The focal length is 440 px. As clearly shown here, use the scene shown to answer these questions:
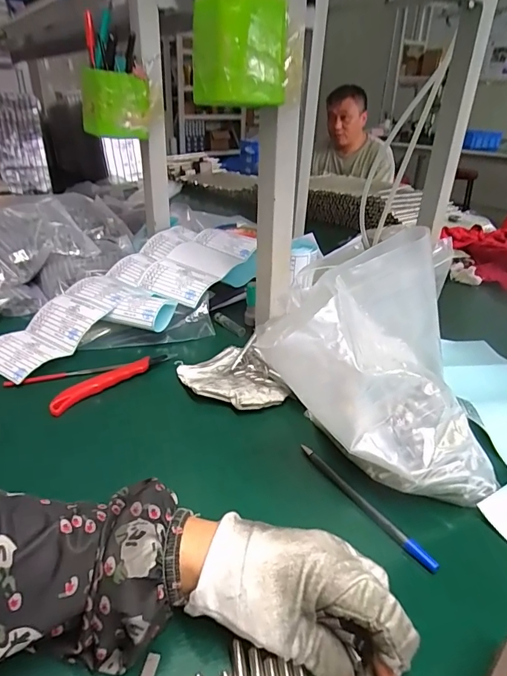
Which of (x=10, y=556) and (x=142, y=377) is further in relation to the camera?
(x=142, y=377)

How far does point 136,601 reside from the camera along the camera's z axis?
234mm

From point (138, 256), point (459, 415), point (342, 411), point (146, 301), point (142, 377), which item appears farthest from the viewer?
point (138, 256)

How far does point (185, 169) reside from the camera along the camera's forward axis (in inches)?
73.08

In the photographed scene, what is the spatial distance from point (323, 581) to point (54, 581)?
14.5cm

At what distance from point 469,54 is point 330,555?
66.6 cm

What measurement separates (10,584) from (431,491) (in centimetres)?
29.1

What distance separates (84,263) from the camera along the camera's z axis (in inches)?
26.92

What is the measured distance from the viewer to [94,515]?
0.264 meters

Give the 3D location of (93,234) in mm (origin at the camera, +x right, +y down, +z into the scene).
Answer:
(-296, -191, 801)

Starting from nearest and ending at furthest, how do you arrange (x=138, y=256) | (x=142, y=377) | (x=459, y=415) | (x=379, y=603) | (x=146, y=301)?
(x=379, y=603), (x=459, y=415), (x=142, y=377), (x=146, y=301), (x=138, y=256)

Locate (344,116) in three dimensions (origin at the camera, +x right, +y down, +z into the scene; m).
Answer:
(0.485, -1.179, 2.324)

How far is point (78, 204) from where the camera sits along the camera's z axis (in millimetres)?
862

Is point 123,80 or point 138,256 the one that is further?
point 138,256

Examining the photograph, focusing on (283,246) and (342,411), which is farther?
(283,246)

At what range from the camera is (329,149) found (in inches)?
97.37

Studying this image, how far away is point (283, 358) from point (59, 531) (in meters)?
0.168

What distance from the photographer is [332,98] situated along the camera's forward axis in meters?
2.308

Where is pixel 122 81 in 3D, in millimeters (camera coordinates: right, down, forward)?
(-181, -354, 597)

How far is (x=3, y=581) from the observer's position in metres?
0.232

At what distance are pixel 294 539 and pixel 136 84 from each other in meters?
0.616

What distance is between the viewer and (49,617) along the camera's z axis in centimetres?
23.6

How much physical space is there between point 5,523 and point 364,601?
7.89 inches
